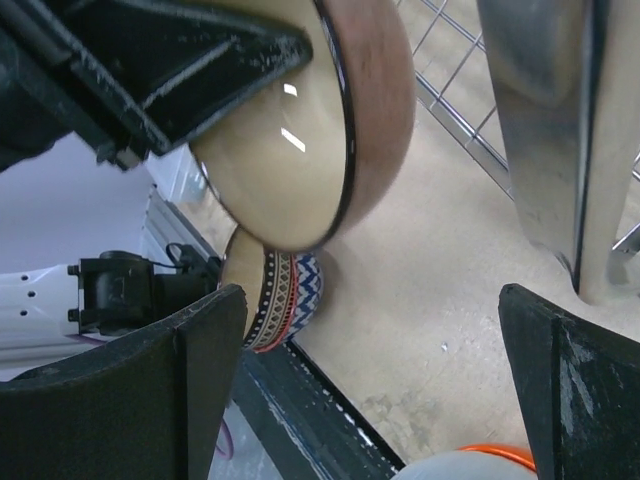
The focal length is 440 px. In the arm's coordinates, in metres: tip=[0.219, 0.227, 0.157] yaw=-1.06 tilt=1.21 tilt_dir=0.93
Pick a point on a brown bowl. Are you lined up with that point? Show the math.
Brown bowl: at (299, 157)
Spot straight below the gripper: (559, 295)
Offset right in the image ≈ -0.057 m
Offset up in the image ≈ 0.063 m
Image right, in the arm's axes = (cos(yaw), sin(yaw)) = (cos(-1.06), sin(-1.06)) = (0.489, -0.872)
Image up, in the arm's axes = (-sin(yaw), cos(yaw)) = (0.872, 0.489)
Move = offset right * image right + offset up * image up = -0.057 * (0.489, -0.872) + 0.063 * (0.872, 0.489) = (0.027, 0.081) m
Goal = tip + move = (0.219, 0.227) + (0.027, 0.081) = (0.246, 0.308) m
Distance to move = sqrt(0.027^2 + 0.081^2) = 0.085 m
Lined up (within 0.02 m)? 0.085 >= 0.02, so no
